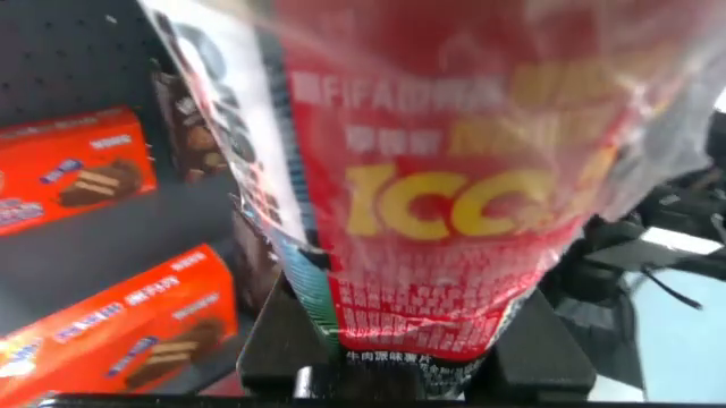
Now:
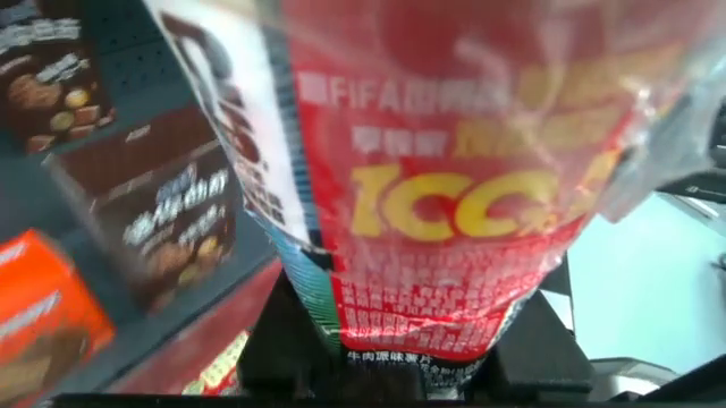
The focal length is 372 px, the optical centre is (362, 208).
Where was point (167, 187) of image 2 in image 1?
hidden
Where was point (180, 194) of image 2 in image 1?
hidden
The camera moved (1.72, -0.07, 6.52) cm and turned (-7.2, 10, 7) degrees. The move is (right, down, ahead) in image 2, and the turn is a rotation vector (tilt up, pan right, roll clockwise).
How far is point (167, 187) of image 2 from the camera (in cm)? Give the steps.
Same point in image 1: hidden, so can't triangulate
Depth ≈ 22.2 cm
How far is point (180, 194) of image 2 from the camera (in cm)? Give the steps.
Same point in image 1: hidden, so can't triangulate
Depth ≈ 23.3 cm
